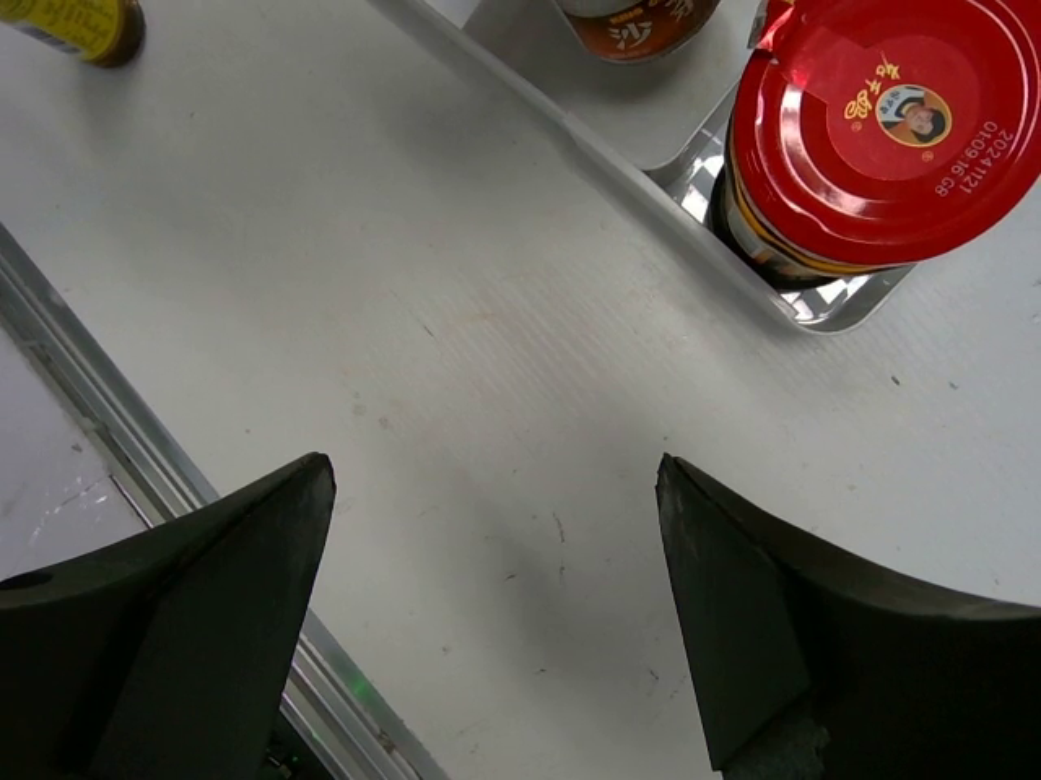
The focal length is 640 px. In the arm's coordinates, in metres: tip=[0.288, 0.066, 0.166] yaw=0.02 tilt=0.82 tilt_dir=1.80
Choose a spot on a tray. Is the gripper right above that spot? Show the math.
Tray: at (648, 122)
Going straight down, the gripper lands at: (581, 405)
Offset right in the picture ~ 0.029 m
Offset up in the picture ~ 0.125 m
Picture right, in the arm's axes = (cos(yaw), sin(yaw)) = (cos(0.02), sin(0.02)) = (1.000, 0.020)
Picture up, in the arm's axes = (-sin(yaw), cos(yaw)) = (-0.020, 1.000)
Move = offset right * picture right + offset up * picture up = 0.029 * (1.000, 0.020) + 0.125 * (-0.020, 1.000) = (0.027, 0.126) m
Goal = tip + move = (0.288, 0.066) + (0.027, 0.126) = (0.315, 0.192) m
Distance to move = sqrt(0.027**2 + 0.126**2) = 0.129 m
Lined up (within 0.02 m)? 0.129 >= 0.02, so no
